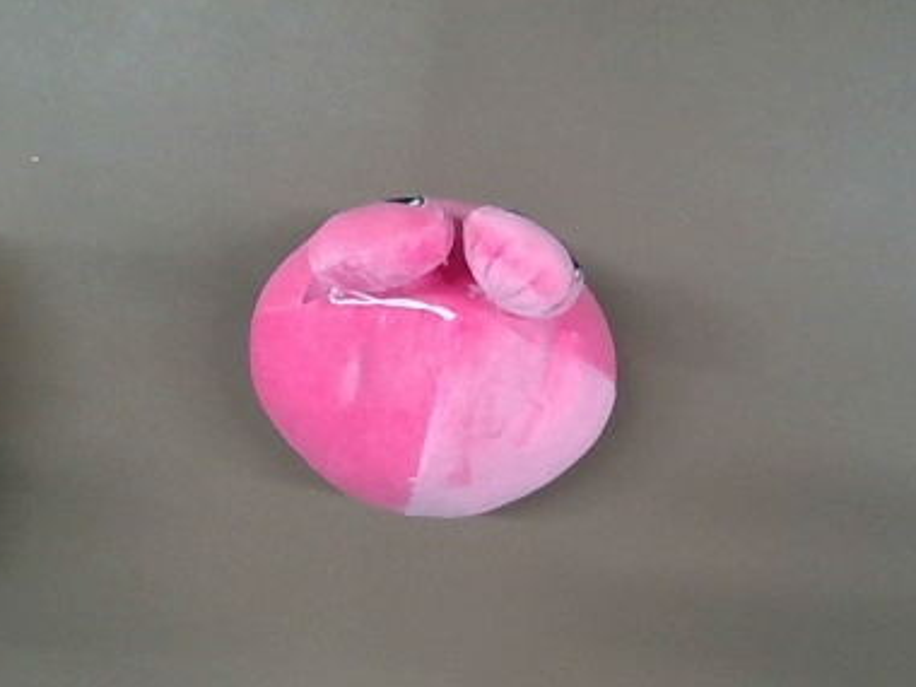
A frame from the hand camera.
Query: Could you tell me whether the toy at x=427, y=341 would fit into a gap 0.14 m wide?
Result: No.
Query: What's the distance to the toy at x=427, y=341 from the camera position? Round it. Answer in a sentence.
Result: The toy at x=427, y=341 appears at a camera distance of 16 in.
